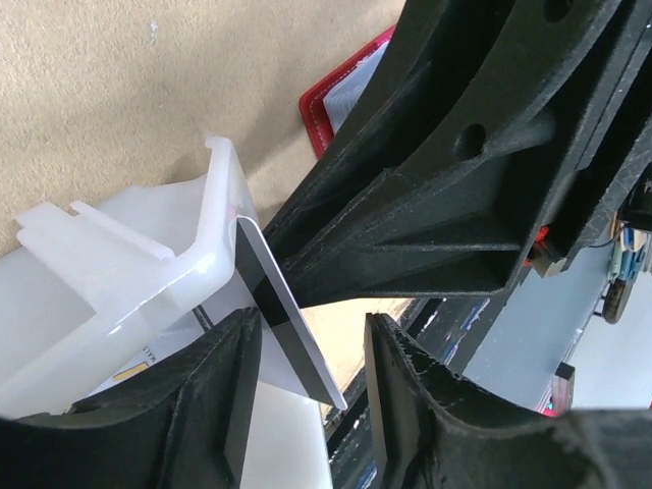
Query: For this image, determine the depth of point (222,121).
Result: 17.4 cm
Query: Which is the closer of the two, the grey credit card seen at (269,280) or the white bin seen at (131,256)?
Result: The white bin
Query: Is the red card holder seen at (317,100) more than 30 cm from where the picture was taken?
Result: No
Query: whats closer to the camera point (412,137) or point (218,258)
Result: Point (218,258)
